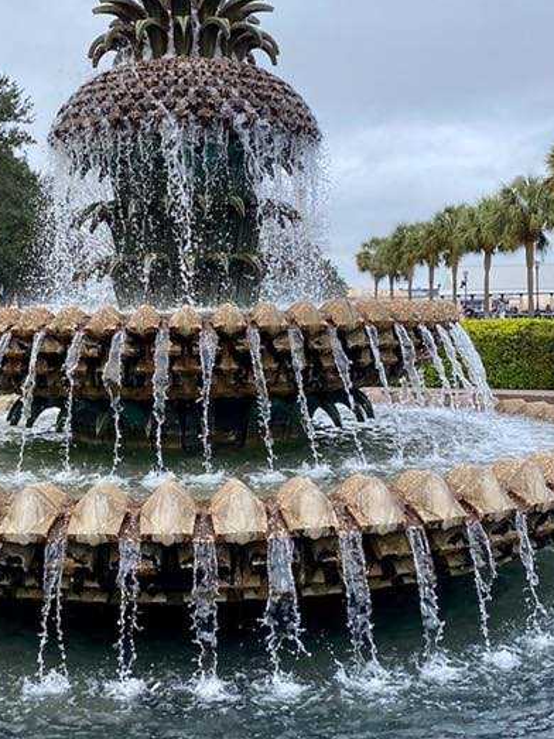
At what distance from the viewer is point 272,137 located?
28.7ft

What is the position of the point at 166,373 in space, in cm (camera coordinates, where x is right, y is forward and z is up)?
(-85, 688, -3)

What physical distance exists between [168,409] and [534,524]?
10.1 ft

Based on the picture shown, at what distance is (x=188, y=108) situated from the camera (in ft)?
26.8

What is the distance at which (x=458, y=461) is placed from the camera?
25.3ft

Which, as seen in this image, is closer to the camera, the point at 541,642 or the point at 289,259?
the point at 541,642

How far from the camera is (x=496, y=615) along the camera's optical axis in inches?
257

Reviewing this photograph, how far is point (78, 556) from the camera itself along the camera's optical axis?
5103 millimetres

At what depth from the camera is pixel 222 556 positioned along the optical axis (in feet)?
16.7

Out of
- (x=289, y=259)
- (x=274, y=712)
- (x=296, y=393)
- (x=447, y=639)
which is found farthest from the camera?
(x=289, y=259)

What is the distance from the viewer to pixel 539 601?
6829mm

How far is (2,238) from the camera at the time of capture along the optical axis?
4290cm

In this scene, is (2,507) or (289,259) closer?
(2,507)

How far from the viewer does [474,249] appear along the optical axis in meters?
78.1

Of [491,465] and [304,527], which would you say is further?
[491,465]

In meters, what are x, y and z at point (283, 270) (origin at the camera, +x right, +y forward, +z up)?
(0.06, 9.47, 1.03)

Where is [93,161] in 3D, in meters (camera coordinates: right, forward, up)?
(-1.77, 8.60, 2.01)

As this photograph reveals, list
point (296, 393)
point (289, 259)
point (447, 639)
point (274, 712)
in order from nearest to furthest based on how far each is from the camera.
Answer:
point (274, 712), point (447, 639), point (296, 393), point (289, 259)

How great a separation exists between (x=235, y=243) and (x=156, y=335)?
247cm

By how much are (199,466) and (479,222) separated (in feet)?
231

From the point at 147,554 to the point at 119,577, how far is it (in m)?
0.22

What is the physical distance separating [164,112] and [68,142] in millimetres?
1097

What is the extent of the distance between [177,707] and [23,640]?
137 cm
